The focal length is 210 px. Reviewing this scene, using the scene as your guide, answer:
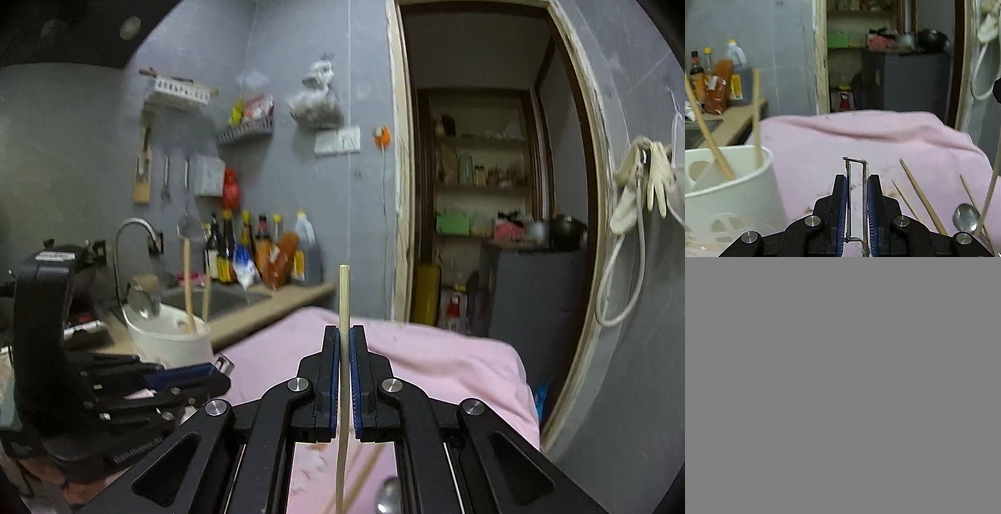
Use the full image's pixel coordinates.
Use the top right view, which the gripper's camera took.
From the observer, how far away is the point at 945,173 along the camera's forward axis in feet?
1.02

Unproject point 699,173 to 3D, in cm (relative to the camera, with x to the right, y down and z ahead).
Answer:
(-15.7, 4.8, 17.9)

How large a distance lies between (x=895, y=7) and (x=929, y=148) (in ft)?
6.39

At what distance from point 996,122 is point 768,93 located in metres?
1.07

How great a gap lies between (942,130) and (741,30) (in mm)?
779

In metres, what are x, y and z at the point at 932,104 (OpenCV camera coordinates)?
(0.607, -0.167, 1.304)

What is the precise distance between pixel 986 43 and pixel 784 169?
904 mm

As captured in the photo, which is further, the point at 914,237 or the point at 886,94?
the point at 886,94

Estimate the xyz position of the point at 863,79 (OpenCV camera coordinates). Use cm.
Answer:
(15.9, -39.3, 159.9)

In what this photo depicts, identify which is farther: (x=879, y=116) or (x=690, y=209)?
(x=879, y=116)

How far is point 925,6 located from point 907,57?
747 millimetres

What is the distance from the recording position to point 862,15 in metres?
1.89

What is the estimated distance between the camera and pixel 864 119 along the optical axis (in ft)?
1.58

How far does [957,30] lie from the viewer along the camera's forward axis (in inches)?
33.36

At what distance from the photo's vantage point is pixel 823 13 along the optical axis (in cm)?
71.8

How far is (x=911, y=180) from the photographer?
304 mm

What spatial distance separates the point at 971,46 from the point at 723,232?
1.08m

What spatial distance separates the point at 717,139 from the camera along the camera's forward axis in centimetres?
45.9

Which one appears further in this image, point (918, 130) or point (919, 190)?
point (918, 130)

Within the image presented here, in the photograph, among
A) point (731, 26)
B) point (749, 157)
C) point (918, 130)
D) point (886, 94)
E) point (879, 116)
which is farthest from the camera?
point (886, 94)

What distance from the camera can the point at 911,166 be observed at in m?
0.34

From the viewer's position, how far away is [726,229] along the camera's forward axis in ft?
0.41

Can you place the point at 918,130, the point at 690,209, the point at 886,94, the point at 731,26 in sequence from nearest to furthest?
the point at 690,209 → the point at 918,130 → the point at 731,26 → the point at 886,94
